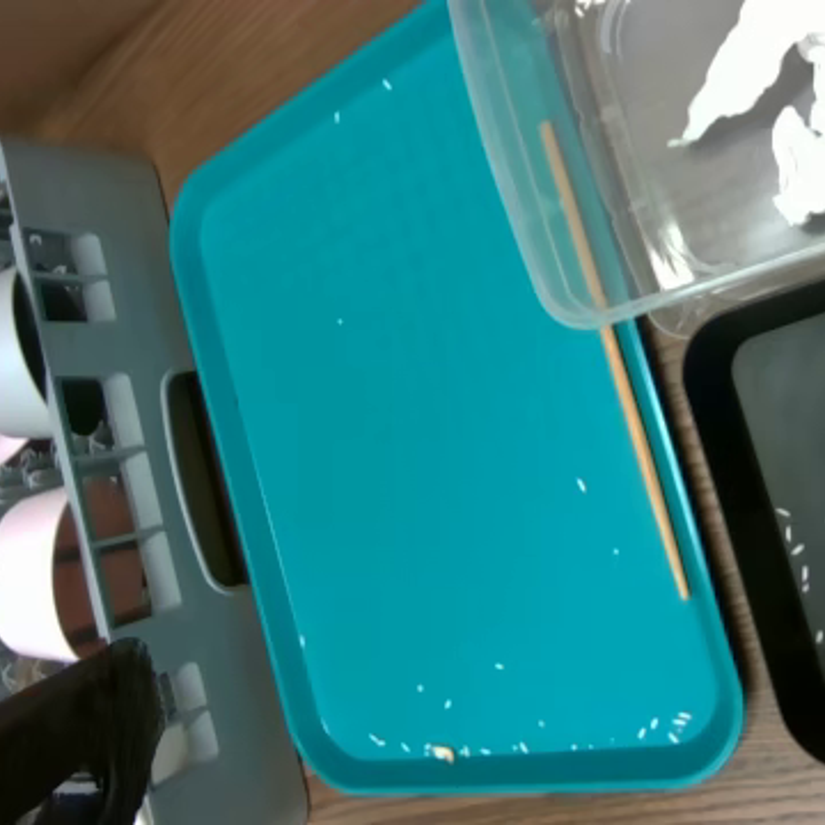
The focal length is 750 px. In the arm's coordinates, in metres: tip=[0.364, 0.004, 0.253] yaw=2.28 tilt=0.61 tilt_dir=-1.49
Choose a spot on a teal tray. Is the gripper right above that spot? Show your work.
Teal tray: pixel (484, 631)
Going straight down, the gripper lands at: (809, 447)
Error right in the image ~ -0.165 m
Error up in the image ~ -0.115 m
Image right, in the arm's axes = (cos(yaw), sin(yaw)) = (cos(2.28), sin(2.28)) = (-0.651, 0.759)
Image up, in the arm's axes = (-sin(yaw), cos(yaw)) = (-0.759, -0.651)
Move = error right * image right + error up * image up = -0.165 * (-0.651, 0.759) + (-0.115) * (-0.759, -0.651) = (0.195, -0.050) m
Target = tip + move = (0.364, 0.004) + (0.195, -0.050) = (0.559, -0.046) m
Distance to move = sqrt(0.195**2 + (-0.050)**2) = 0.201 m
Lined up (within 0.02 m)? 0.201 >= 0.02, so no
